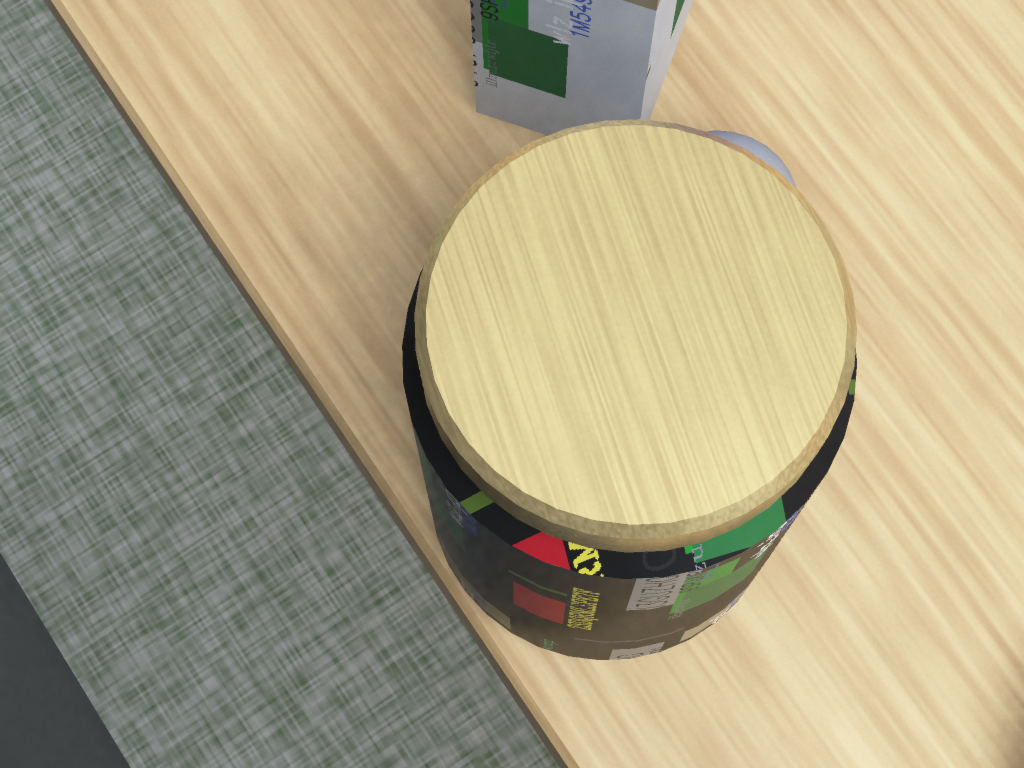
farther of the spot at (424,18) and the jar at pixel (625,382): the spot at (424,18)
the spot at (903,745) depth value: 16 inches
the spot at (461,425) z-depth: 12 inches
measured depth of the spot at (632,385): 12 inches
